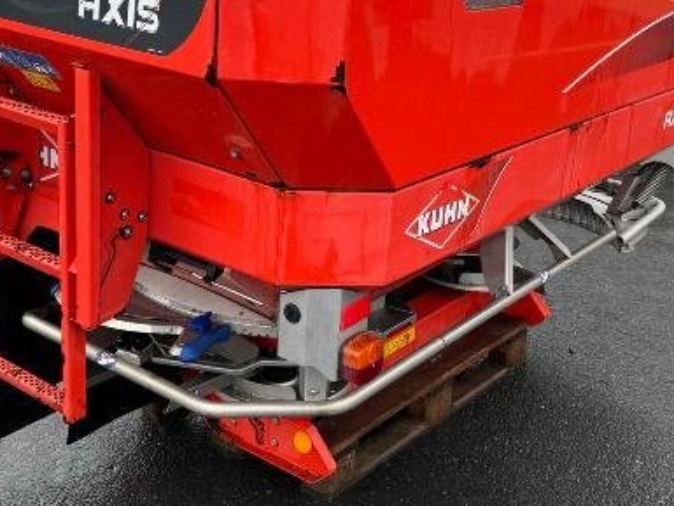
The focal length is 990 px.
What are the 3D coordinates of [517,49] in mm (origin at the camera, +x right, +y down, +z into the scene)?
(478, -537, 2587)

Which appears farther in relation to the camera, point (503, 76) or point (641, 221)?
point (641, 221)

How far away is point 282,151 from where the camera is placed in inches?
87.6

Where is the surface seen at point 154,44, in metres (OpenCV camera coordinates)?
(-0.39, -0.45, 2.12)

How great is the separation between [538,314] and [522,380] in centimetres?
27

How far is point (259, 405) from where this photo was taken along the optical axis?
2.54 m

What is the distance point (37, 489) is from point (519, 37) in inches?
79.0

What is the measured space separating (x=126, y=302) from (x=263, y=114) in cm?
86

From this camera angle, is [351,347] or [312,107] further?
[351,347]

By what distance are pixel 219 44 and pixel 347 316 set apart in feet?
2.76

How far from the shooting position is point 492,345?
3.56 m

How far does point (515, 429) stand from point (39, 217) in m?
1.79

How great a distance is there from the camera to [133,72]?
2.24 m

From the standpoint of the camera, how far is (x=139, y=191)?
8.59 ft

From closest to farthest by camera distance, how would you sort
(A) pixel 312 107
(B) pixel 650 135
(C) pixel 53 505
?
(A) pixel 312 107
(C) pixel 53 505
(B) pixel 650 135

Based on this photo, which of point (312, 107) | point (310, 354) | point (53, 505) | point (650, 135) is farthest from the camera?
point (650, 135)

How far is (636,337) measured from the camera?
14.3ft

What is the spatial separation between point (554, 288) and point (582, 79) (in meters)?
1.98

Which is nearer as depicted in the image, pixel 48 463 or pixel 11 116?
pixel 11 116

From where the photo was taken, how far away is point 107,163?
251 cm

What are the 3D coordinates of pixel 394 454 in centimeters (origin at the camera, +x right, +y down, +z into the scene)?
(18, 63, 324)

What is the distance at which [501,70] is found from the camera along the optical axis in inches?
101

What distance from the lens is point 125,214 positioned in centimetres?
260
